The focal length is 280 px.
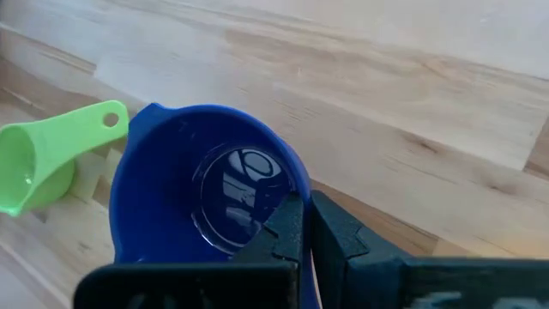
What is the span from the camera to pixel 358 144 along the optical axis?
15.5 cm

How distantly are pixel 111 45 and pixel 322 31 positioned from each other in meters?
0.179

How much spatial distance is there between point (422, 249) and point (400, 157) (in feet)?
0.157

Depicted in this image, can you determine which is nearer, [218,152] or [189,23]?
[218,152]

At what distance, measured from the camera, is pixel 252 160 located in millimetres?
143

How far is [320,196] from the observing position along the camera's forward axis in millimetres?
101

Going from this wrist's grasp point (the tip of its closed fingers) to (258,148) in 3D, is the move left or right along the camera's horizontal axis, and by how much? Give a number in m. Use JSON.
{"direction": "left", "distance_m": 0.021}

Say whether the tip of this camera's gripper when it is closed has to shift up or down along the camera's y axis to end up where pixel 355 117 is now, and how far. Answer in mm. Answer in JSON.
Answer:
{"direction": "up", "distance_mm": 40}

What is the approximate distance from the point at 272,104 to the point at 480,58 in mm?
113

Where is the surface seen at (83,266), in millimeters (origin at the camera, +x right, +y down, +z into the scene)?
(-157, 89, 219)

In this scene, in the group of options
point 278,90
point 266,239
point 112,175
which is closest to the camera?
point 266,239

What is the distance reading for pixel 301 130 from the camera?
0.549 feet

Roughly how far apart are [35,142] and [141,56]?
98 mm

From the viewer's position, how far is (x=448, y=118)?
0.463ft

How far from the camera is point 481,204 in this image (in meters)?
0.133

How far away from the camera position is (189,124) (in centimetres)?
12.1

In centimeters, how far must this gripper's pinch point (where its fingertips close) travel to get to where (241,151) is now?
5.0

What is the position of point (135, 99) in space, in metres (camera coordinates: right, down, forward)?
(-0.112, -0.043, 0.215)

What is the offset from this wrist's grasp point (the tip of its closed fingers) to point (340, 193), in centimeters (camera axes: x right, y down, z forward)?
(2.4, 0.3, 4.7)

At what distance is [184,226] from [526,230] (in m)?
0.162

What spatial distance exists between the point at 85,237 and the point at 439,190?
0.255 m

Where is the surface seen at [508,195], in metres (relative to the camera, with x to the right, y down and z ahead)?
(0.108, 0.019, 0.130)

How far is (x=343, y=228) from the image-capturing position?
7.4 cm

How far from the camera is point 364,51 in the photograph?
0.158 metres

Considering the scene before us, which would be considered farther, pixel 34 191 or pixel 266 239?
pixel 34 191

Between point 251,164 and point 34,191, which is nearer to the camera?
point 251,164

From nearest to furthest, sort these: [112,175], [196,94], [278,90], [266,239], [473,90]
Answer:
[266,239] → [473,90] → [278,90] → [196,94] → [112,175]
